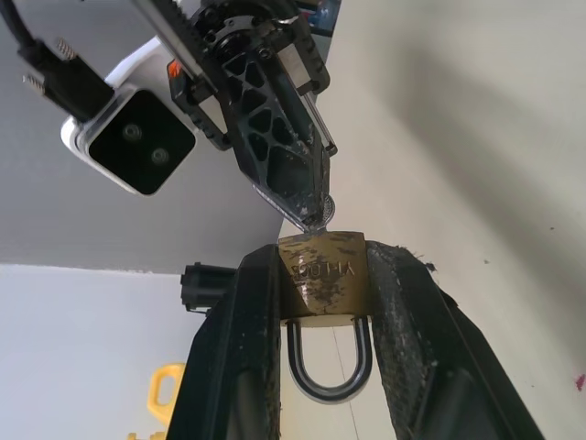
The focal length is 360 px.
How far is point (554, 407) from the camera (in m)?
0.152
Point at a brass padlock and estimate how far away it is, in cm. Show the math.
Position in the image: (326, 280)
Edges: (320, 232), (334, 401)
Apparent size = sqrt((334 - 320)**2 + (401 - 232)**2) = 170 px
Physical size ~ 4.4 cm
Depth = focal length * physical size / apparent size = 360 * 4.4 / 170 = 9.3 cm
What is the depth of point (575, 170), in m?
0.151
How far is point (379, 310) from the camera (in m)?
0.084
